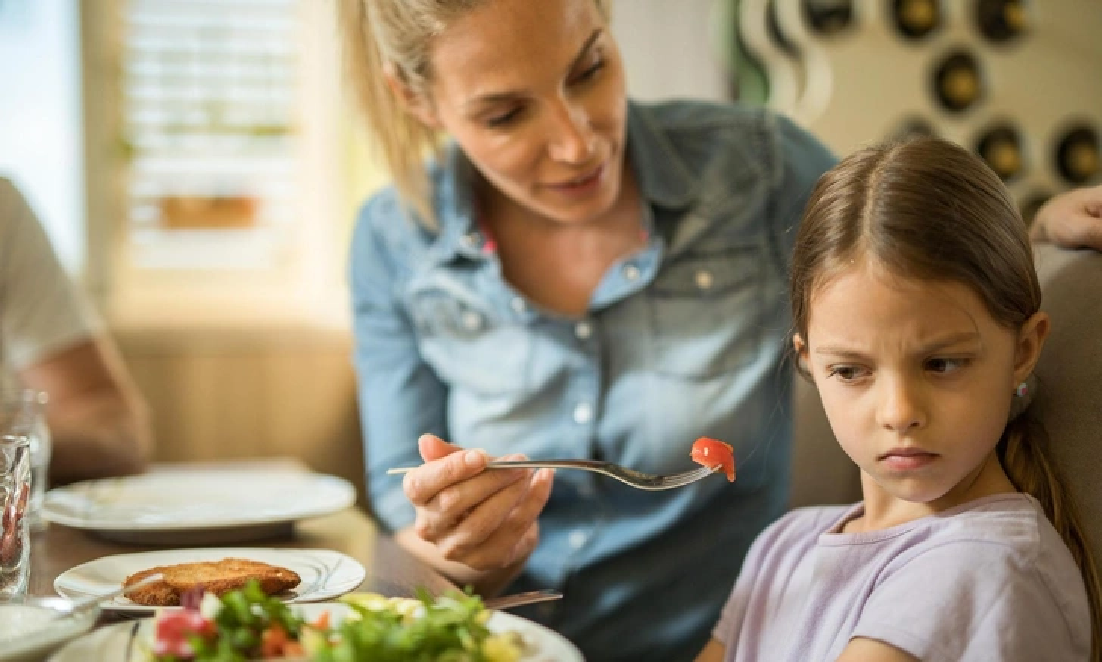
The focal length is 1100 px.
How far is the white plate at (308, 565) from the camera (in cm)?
91.2
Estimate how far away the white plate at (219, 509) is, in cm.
122.2
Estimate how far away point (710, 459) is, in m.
0.94
